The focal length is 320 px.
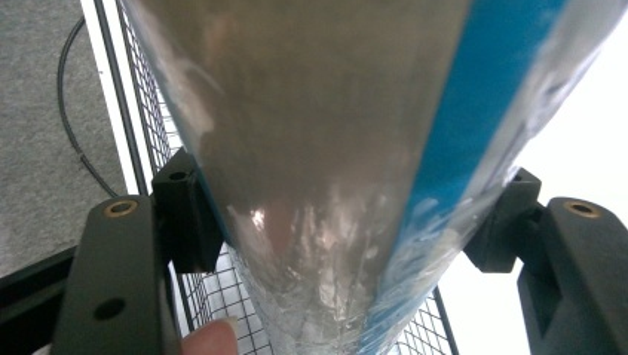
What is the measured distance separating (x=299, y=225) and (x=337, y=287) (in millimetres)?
20

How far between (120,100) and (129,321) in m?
0.241

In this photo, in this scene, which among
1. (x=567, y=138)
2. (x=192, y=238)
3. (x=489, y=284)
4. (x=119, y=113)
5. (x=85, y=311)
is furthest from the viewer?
(x=567, y=138)

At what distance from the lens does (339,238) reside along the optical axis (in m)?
0.067

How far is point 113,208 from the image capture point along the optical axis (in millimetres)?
76

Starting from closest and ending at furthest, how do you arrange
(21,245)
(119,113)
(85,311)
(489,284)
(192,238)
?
1. (85,311)
2. (192,238)
3. (119,113)
4. (489,284)
5. (21,245)

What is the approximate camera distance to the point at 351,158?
5.5 cm

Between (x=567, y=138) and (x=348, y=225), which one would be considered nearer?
(x=348, y=225)

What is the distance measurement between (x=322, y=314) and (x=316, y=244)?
0.078ft

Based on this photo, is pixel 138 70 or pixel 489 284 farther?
pixel 489 284

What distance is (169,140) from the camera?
255 mm

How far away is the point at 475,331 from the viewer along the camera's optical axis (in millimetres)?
291

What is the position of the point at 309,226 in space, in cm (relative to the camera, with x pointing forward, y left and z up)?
(6.6, 0.1, -1.0)

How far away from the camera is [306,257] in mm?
71

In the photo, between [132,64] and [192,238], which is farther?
[132,64]

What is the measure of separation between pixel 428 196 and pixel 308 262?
29 millimetres

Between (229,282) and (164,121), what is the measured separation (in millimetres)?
137

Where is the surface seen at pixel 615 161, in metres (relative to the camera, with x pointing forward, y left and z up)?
(0.365, -0.345, 0.019)

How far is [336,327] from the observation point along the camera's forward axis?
8.4 cm

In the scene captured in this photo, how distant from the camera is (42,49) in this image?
0.913m

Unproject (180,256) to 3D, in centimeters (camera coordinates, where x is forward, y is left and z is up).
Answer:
(8.6, 3.6, -2.1)

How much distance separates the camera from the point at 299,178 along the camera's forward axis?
60 millimetres

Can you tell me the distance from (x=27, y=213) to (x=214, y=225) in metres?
1.040
